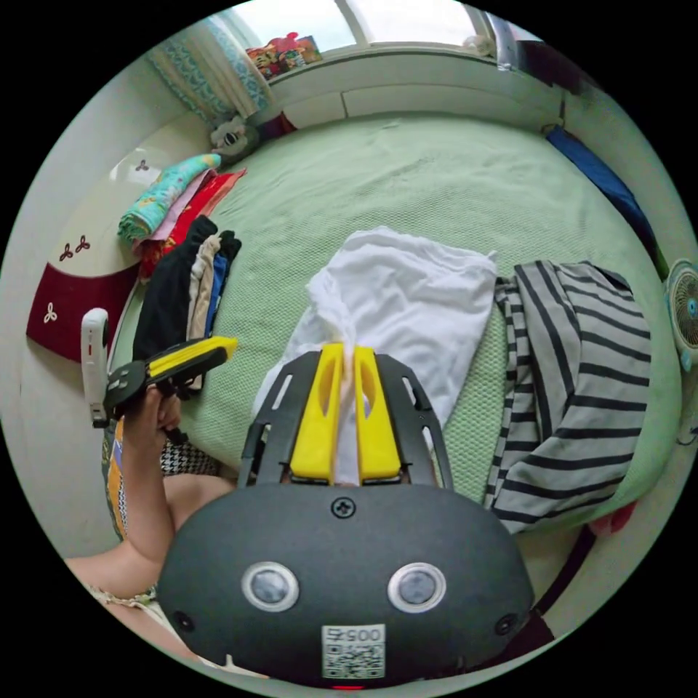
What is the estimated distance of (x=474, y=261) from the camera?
23.5cm

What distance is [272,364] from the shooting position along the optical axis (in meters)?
0.326

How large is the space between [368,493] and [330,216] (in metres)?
0.478

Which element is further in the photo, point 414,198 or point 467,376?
point 414,198

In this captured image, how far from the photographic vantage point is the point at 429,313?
0.801 ft

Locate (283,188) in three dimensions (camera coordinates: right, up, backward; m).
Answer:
(-0.214, 0.517, -0.499)

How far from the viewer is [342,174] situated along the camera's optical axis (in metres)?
0.444

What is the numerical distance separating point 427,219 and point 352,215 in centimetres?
15.1

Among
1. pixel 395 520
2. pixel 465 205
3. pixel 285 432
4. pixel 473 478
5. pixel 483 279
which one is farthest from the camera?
pixel 465 205

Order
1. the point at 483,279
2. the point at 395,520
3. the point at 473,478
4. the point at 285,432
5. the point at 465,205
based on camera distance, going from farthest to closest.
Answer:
1. the point at 465,205
2. the point at 483,279
3. the point at 473,478
4. the point at 285,432
5. the point at 395,520

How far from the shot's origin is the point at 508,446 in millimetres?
185

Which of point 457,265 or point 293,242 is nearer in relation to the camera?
point 457,265

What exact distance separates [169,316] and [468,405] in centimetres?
55.5

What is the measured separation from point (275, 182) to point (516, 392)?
0.865 m

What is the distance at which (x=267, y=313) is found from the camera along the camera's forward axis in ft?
1.167

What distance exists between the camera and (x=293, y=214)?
42.3cm

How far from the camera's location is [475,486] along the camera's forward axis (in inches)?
7.46

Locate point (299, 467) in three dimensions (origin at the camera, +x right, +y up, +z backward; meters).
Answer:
(-0.017, -0.038, -0.060)

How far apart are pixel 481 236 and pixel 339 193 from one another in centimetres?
34.4

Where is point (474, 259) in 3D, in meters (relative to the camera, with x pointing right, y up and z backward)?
(0.172, 0.131, -0.238)

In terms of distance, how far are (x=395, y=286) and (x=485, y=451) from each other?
0.244 m

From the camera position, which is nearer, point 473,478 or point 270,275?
point 473,478

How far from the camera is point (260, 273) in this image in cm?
39.0
